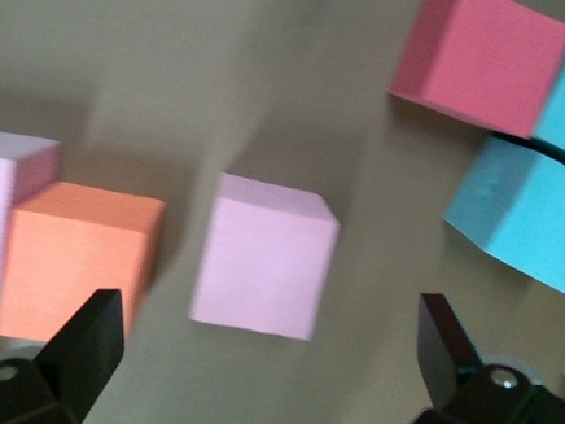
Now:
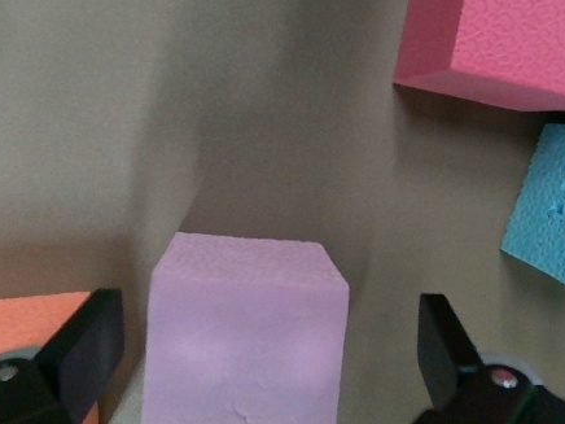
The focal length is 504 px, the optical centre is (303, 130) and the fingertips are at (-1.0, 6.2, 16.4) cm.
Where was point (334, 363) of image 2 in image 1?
[322, 265]
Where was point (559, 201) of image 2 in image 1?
[484, 190]
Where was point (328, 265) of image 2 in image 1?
[324, 208]
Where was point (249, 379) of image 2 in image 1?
[266, 267]
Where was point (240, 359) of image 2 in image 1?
[261, 256]
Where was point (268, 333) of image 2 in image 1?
[281, 243]
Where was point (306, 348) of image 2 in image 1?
[305, 254]
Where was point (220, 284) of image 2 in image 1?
[254, 209]
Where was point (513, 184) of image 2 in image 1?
[459, 173]
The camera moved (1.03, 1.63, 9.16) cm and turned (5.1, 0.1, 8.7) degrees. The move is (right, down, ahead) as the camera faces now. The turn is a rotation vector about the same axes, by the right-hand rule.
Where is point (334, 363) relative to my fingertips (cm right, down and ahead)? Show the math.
Match in image 1: (322, 265)
Lens distortion: small
Without the rotation = (322, 265) rotated by (-5.1, -0.1, -8.7) degrees = (346, 310)
Shift in y = 310 − 363 = -53 px
Pixels from centre = 310 − 130 = 180 px
Depth = (focal length × move down − pixels from centre × move ahead) / shift = (504 × 1.63 − 180 × 9.16) / (-53) = (821.52 − 1648.8) / (-53) = -827.28 / (-53) = 15.6 cm
Right of the camera = (x − centre x) × depth / focal length = (334 − 303) × 15.6 / 504 = 1.0 cm
Down from the camera = (y − centre y) × depth / focal length = (363 − 130) × 15.6 / 504 = 7.2 cm
Offset = (right, down, depth) − fingertips = (1.0, 7.2, 15.6) − (-1.0, 6.2, 16.4) = (2.0, 1.0, -0.8) cm
Between the fingers? maybe
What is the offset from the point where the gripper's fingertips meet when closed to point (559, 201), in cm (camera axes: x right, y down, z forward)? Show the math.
Match in image 1: (484, 190)
Lens distortion: small
Without the rotation = (484, 190) rotated by (-5.1, -0.1, -8.7) degrees = (496, 207)
Shift in x = 496 − 559 = -63 px
Pixels from centre = 496 − 303 = 193 px
Depth = (focal length × move right − pixels from centre × move ahead) / shift = (504 × 1.03 − 193 × 9.16) / (-63) = (519.12 − 1767.88) / (-63) = -1248.76 / (-63) = 19.8 cm
Right of the camera = (x − centre x) × depth / focal length = (559 − 303) × 19.8 / 504 = 10.1 cm
Down from the camera = (y − centre y) × depth / focal length = (201 − 130) × 19.8 / 504 = 2.8 cm
Offset = (right, down, depth) − fingertips = (10.1, 2.8, 19.8) − (-1.0, 6.2, 16.4) = (11.1, -3.4, 3.4) cm
Between the fingers? no
